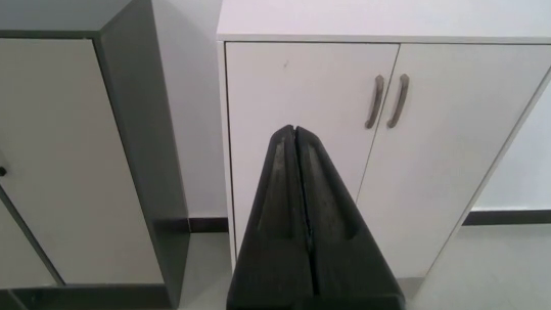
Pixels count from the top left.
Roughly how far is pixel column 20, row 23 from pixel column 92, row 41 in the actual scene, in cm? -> Approximately 10.4 centimetres.
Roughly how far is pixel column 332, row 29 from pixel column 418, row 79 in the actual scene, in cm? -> Approximately 14.7 centimetres.
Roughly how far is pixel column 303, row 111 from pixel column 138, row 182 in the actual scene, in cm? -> Approximately 31.3 centimetres.
